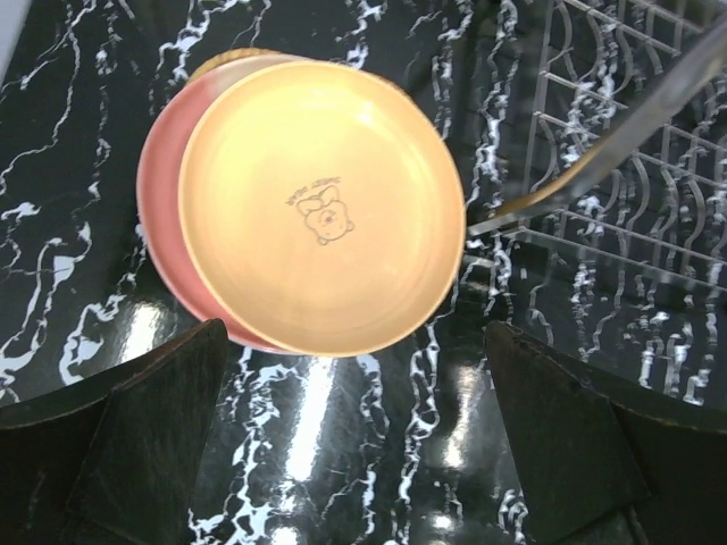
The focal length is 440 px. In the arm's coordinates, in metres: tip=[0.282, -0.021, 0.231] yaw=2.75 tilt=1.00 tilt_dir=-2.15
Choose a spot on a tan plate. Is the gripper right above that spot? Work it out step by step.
Tan plate: at (322, 209)
Going straight down, the gripper lands at: (295, 329)
Offset right in the image: about 0.018 m
Offset up in the image: about 0.085 m
Image right, in the arm's axes = (cos(yaw), sin(yaw)) = (cos(2.75), sin(2.75)) = (-0.924, 0.382)
Image up, in the arm's axes = (-sin(yaw), cos(yaw)) = (-0.382, -0.924)
Move = offset right * image right + offset up * image up = 0.018 * (-0.924, 0.382) + 0.085 * (-0.382, -0.924) = (-0.049, -0.072) m
New position = tip + move = (0.282, -0.021) + (-0.049, -0.072) = (0.233, -0.093) m
Length of the move = sqrt((-0.049)^2 + (-0.072)^2) = 0.087 m
Lined up (within 0.02 m)? 0.087 >= 0.02, so no
